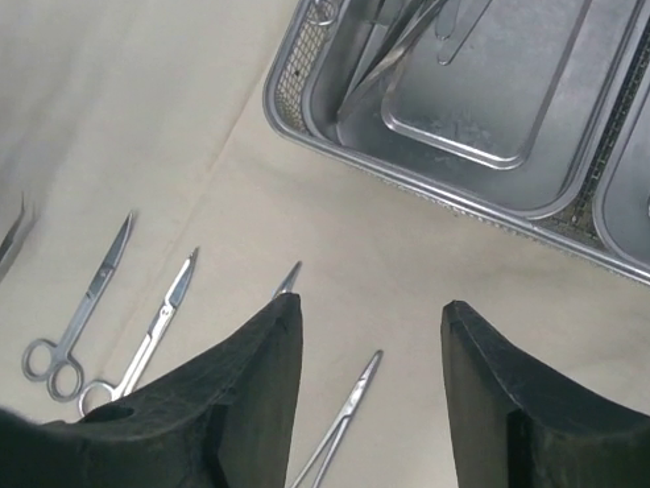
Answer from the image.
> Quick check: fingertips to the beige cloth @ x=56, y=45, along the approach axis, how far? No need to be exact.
Around 296 mm.
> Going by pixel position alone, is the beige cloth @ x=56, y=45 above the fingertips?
Yes.
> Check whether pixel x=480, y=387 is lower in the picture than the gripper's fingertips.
Yes.
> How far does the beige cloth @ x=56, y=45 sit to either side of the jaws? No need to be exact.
Left: 234 mm.
